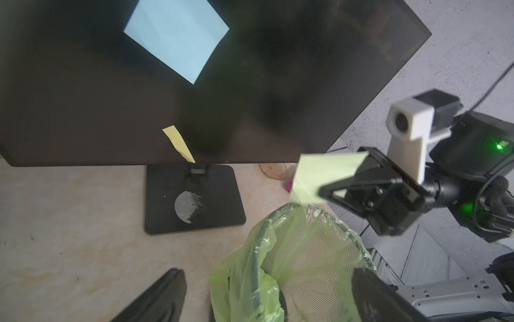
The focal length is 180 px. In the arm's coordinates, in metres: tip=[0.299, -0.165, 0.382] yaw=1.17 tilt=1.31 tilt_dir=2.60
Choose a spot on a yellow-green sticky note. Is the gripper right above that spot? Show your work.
Yellow-green sticky note: pixel (323, 176)
Spot straight below the gripper: below the image
Offset right in the image ≈ 0.087 m
Offset up in the image ≈ 0.110 m
Image right, in the arm's axes = (cos(yaw), sin(yaw)) = (cos(1.17), sin(1.17)) = (0.390, 0.921)
Image up, in the arm's axes = (-sin(yaw), cos(yaw)) = (-0.921, 0.390)
Move = offset right × image right + offset up × image up = 0.087 × (0.390, 0.921) + 0.110 × (-0.921, 0.390) = (-0.067, 0.123) m
New position = tip + move = (0.299, -0.165) + (-0.067, 0.123) = (0.232, -0.042) m
Distance to move = √((-0.067)² + 0.123²) = 0.140 m
Lined up (within 0.02 m)? 0.140 ≥ 0.02, so no
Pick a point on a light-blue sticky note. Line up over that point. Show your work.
Light-blue sticky note: pixel (177, 39)
Spot straight below the gripper: below the image
Offset right in the image ≈ -0.110 m
Offset up in the image ≈ 0.204 m
Image right, in the arm's axes = (cos(yaw), sin(yaw)) = (cos(1.17), sin(1.17)) = (0.390, 0.921)
Image up, in the arm's axes = (-sin(yaw), cos(yaw)) = (-0.921, 0.390)
Move = offset right × image right + offset up × image up = -0.110 × (0.390, 0.921) + 0.204 × (-0.921, 0.390) = (-0.231, -0.022) m
New position = tip + move = (0.299, -0.165) + (-0.231, -0.022) = (0.068, -0.187) m
Distance to move = √((-0.231)² + (-0.022)²) = 0.232 m
Lined up before the move (within 0.02 m)? 0.232 ≥ 0.02, so no
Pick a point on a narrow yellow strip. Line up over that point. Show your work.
Narrow yellow strip: pixel (178, 142)
Spot straight below the gripper: below the image
Offset right in the image ≈ -0.086 m
Offset up in the image ≈ 0.220 m
Image right, in the arm's axes = (cos(yaw), sin(yaw)) = (cos(1.17), sin(1.17)) = (0.390, 0.921)
Image up, in the arm's axes = (-sin(yaw), cos(yaw)) = (-0.921, 0.390)
Move = offset right × image right + offset up × image up = -0.086 × (0.390, 0.921) + 0.220 × (-0.921, 0.390) = (-0.236, 0.007) m
New position = tip + move = (0.299, -0.165) + (-0.236, 0.007) = (0.063, -0.158) m
Distance to move = √((-0.236)² + 0.007²) = 0.236 m
Lined up before the move (within 0.02 m)? 0.236 ≥ 0.02, so no
